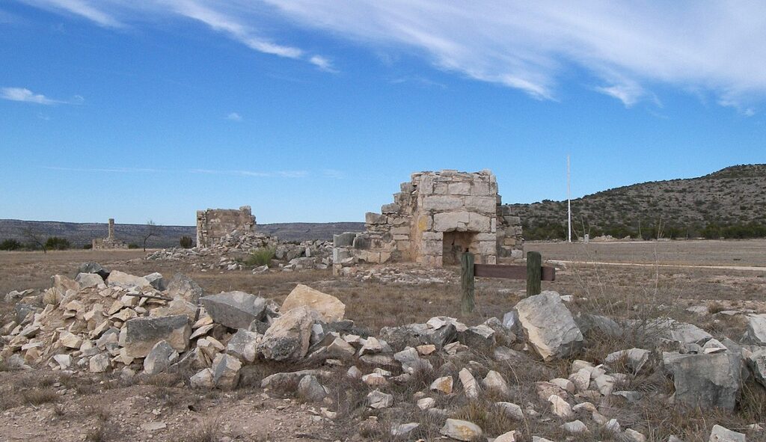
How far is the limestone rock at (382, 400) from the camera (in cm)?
438.7
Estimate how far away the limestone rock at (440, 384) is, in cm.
457.0
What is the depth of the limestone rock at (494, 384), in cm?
455.1
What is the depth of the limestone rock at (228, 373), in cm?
481.2
